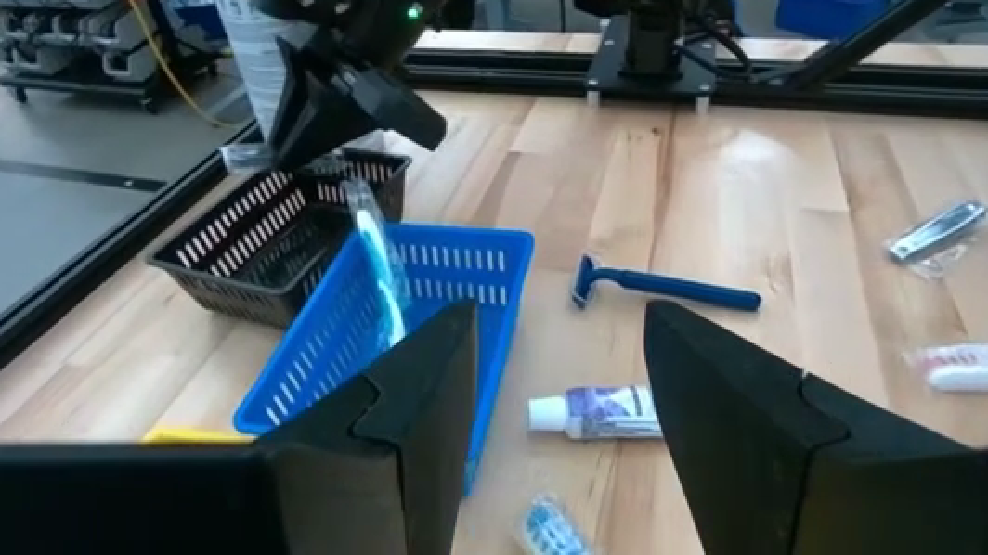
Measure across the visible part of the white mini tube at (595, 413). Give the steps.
Physical span ~ 2.5 cm
Opposite edges: (595, 388), (595, 438)
Span in pixels = 438 - 388 = 50 px
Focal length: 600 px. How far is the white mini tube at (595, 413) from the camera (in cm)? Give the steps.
Depth = focal length * physical span / span in pixels = 600 * 2.5 / 50 = 30.0 cm
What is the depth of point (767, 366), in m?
0.076
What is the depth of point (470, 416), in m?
0.097
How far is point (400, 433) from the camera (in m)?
0.062
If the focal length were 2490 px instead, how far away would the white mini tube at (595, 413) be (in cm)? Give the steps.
Depth = focal length * physical span / span in pixels = 2490 * 2.5 / 50 = 124.5 cm
